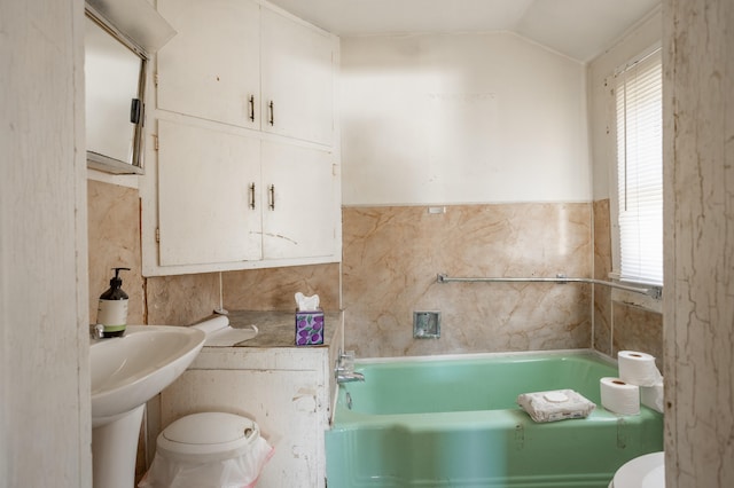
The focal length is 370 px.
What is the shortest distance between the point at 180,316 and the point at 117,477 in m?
0.77

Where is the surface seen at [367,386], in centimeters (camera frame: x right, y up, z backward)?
(0, -82, -212)

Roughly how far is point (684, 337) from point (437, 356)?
6.27 feet

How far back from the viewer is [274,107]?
6.04ft

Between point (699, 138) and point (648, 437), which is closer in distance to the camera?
point (699, 138)

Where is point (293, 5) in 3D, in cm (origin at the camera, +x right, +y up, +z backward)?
(-38, 121, -188)

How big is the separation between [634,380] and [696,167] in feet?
5.46

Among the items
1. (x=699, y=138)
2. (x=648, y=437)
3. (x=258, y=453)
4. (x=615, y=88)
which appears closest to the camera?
(x=699, y=138)

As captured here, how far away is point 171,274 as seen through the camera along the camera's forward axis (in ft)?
5.04

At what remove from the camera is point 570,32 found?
2082mm

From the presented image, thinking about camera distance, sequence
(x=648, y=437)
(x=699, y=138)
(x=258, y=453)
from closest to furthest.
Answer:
(x=699, y=138), (x=258, y=453), (x=648, y=437)

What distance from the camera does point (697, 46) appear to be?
0.39 meters

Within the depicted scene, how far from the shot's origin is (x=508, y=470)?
1.51 meters

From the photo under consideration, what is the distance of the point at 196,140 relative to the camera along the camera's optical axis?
159 centimetres

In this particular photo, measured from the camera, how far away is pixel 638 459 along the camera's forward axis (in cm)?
111

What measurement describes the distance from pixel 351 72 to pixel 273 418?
6.27 ft

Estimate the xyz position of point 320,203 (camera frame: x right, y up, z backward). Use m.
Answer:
(-0.26, 0.22, -2.04)

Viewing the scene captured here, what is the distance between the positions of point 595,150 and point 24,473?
2674 mm

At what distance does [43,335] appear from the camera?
0.40 m

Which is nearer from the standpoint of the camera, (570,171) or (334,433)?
(334,433)

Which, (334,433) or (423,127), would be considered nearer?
(334,433)

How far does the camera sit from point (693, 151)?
404 mm

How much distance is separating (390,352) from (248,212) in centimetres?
118
